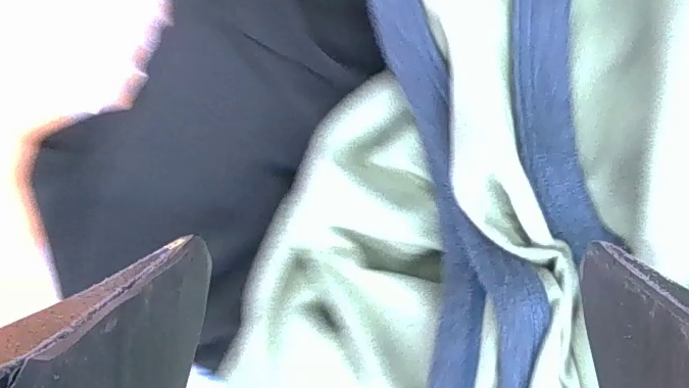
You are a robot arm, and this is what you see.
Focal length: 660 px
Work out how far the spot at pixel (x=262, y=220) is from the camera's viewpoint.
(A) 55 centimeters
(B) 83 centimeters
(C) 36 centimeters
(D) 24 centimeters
D
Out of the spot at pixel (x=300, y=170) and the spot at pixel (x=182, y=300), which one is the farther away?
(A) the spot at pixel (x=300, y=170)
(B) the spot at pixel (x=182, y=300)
A
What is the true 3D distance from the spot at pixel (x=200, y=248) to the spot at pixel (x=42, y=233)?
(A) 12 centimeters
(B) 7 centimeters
A
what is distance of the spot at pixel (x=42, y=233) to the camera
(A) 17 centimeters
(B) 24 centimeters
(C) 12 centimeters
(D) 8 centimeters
B
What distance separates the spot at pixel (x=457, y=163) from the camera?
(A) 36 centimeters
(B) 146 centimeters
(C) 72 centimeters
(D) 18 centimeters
D
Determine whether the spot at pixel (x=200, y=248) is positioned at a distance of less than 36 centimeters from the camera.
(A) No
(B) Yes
B
